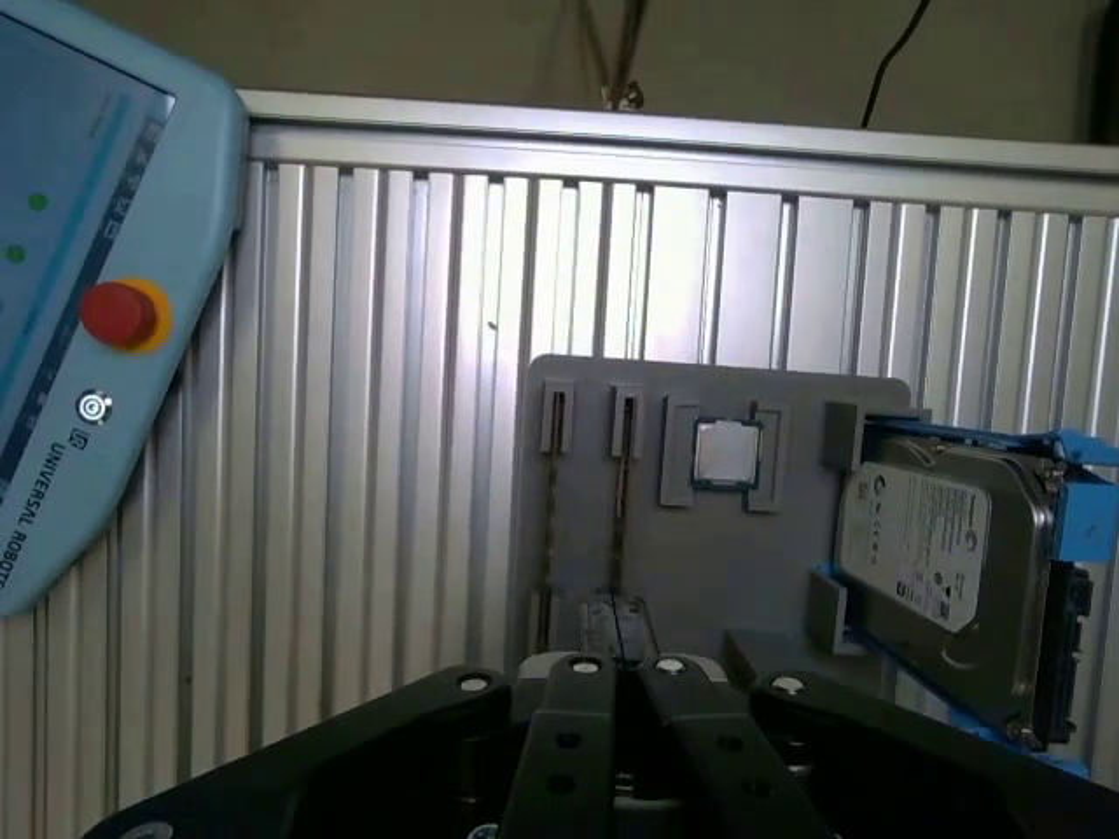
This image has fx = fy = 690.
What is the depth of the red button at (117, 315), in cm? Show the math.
True span ≈ 2.9 cm
Edge pixels: (106, 342), (130, 286)
Span in pixels = sqrt((130 - 106)^2 + (342 - 286)^2) = 61 px
Distance = focal length * true span / span in pixels = 690 * 2.9 / 61 = 32.8 cm
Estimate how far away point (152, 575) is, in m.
0.382
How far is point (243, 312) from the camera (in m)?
0.370
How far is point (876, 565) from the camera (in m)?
0.327
